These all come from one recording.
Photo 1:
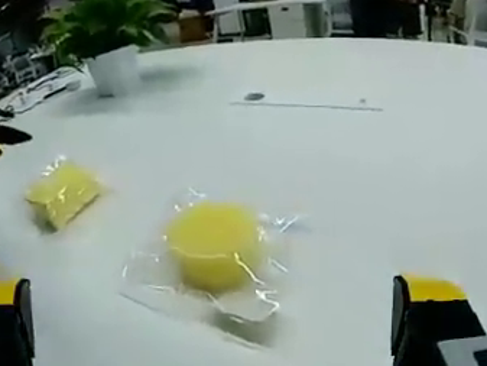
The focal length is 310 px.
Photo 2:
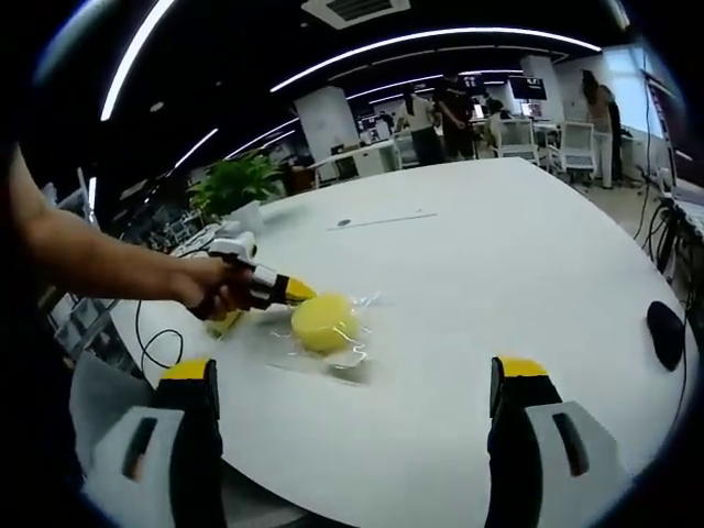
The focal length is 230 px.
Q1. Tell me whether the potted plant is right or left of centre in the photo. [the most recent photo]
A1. Left.

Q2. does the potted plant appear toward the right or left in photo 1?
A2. Left.

